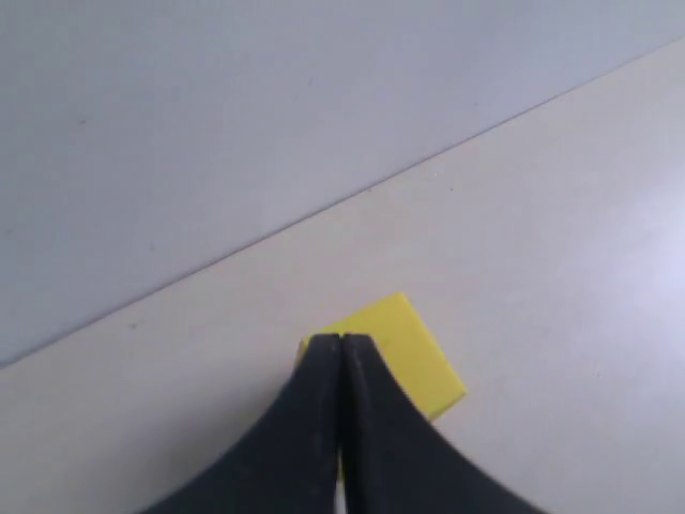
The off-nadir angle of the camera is 31 degrees.
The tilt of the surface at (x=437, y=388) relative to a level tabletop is 4 degrees.
